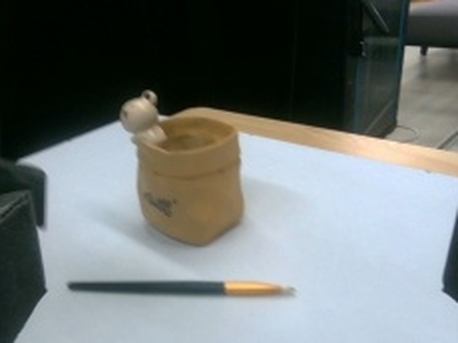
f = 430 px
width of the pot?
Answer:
Around 7.5 cm across.
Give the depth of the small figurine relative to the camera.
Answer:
Roughly 30.1 cm from the viewpoint.
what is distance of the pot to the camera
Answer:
Roughly 29.5 cm.
